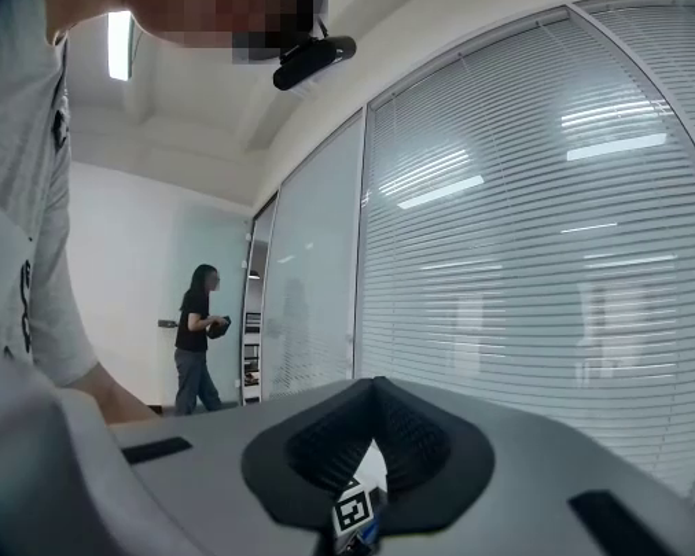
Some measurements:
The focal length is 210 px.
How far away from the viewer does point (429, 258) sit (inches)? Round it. Approximately 23 in.
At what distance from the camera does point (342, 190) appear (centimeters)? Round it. Approximately 96 cm.
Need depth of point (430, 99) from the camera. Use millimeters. That's 638 mm.
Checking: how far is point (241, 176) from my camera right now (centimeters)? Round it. Depth: 232 cm.
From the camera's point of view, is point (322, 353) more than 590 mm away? Yes
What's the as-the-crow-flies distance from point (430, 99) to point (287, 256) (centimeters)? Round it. Estimated: 113 cm.
